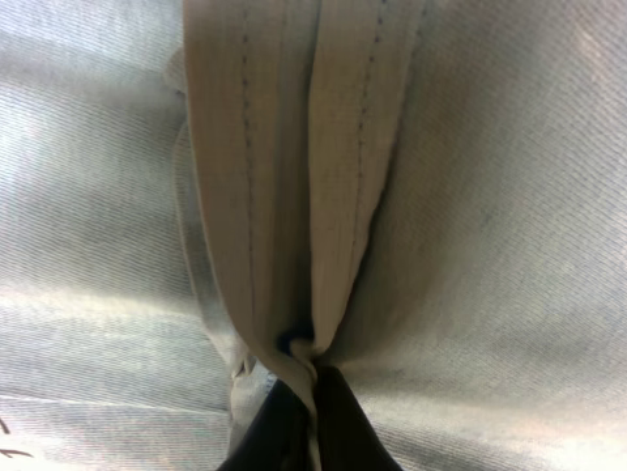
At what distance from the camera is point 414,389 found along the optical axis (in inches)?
4.31

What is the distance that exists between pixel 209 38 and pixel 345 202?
0.04 meters

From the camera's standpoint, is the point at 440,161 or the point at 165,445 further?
the point at 165,445

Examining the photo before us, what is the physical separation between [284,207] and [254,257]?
0.01m

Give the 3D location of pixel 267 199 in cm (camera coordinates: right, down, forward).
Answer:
(-1.0, -0.8, 9.0)

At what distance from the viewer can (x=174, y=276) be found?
10.1cm

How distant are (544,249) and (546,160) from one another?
0.066 feet

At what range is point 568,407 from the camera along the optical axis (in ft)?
0.38

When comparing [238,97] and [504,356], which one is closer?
[238,97]

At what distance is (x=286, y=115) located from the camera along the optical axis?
8.5 cm

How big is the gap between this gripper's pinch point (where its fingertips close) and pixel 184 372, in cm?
3.9

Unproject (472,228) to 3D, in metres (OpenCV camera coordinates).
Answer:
(0.035, -0.002, 0.092)

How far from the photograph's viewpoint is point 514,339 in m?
0.10

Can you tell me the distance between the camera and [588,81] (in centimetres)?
8.0

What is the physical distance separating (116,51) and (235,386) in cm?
8.6

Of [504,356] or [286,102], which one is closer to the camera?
[286,102]

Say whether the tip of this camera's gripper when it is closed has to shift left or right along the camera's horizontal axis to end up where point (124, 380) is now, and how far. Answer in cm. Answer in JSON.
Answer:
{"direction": "left", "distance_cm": 5.0}

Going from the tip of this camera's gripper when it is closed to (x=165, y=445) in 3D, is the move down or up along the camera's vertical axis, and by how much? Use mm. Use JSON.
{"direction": "down", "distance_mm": 28}

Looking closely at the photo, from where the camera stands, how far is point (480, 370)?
10.8cm

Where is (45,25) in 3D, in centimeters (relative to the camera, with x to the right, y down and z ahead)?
(-5.4, -4.2, 8.3)

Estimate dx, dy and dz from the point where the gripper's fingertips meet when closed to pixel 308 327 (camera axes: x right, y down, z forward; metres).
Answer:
(0.000, -0.013, 0.004)

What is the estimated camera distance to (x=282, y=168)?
88 mm

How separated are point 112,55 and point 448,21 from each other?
67mm

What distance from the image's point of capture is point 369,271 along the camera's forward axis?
0.10 meters

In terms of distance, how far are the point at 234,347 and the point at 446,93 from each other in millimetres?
77
